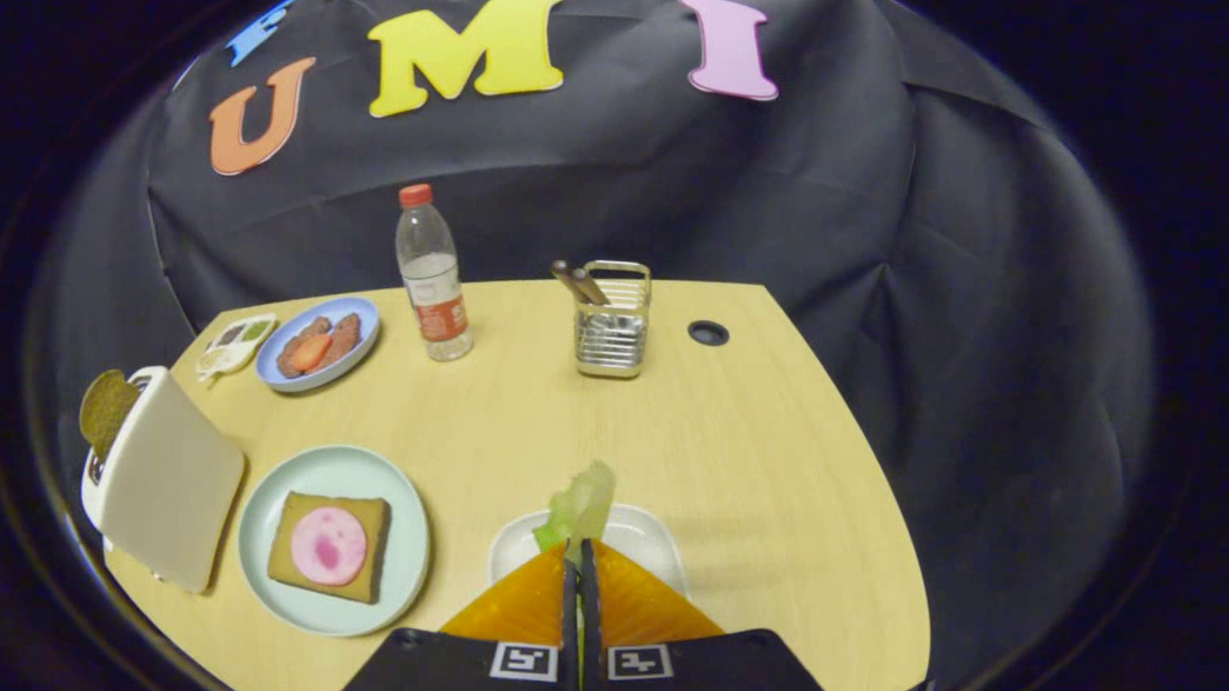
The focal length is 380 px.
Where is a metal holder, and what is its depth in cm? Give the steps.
Location: (606, 324)
Opposite edges: (574, 314), (647, 322)
Apparent size = √((647 - 574)² + (322 - 314)²) = 73 px
True size ≈ 7.5 cm
Distance from the camera = focal length × true size / apparent size = 380 × 7.5 / 73 = 39.0 cm
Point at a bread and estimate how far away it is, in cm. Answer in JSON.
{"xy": [371, 510], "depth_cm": 25.7}
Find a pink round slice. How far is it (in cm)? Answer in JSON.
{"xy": [329, 545], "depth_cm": 21.8}
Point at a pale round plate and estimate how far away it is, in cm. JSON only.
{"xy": [334, 471], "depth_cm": 29.3}
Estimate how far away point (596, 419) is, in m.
0.376
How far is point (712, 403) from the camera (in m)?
0.391
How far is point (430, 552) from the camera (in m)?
0.255
